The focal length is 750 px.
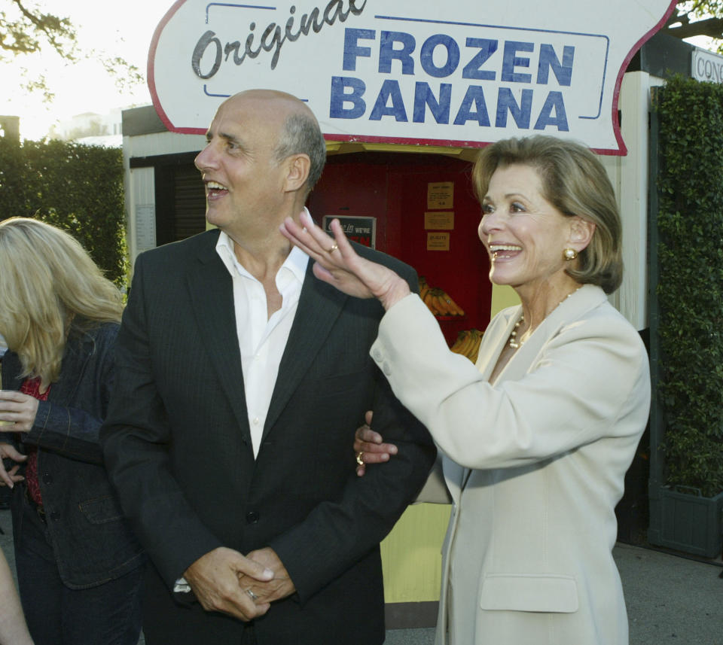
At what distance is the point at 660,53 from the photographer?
527 centimetres

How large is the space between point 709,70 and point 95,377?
5.36 metres

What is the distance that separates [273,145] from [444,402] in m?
0.93

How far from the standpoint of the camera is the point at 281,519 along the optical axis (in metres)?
1.87

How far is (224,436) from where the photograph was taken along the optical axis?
183cm

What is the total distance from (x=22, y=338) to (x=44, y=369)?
120 millimetres

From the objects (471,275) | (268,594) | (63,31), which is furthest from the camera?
(63,31)

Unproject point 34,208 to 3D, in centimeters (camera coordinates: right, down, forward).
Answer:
(-404, -141, 927)

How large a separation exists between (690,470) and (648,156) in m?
2.20

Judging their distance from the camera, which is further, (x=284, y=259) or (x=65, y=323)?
(x=65, y=323)

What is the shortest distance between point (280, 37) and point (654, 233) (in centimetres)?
299

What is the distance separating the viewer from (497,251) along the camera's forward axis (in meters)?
1.89

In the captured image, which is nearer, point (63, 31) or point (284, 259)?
point (284, 259)

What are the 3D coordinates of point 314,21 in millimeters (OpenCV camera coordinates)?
(-234, -1497, 3727)

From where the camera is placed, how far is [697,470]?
511 cm

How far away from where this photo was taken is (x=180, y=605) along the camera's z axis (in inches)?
74.9

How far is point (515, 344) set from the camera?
2023 millimetres

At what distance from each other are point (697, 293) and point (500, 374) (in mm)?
3743

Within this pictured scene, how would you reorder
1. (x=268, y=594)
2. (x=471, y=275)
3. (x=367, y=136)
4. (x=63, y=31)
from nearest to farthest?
1. (x=268, y=594)
2. (x=367, y=136)
3. (x=471, y=275)
4. (x=63, y=31)

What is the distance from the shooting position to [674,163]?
5059 millimetres

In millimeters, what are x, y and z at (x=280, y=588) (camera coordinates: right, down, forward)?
(-191, 630, 1771)

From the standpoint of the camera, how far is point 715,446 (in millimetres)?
5129

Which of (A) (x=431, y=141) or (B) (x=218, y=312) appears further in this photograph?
(A) (x=431, y=141)
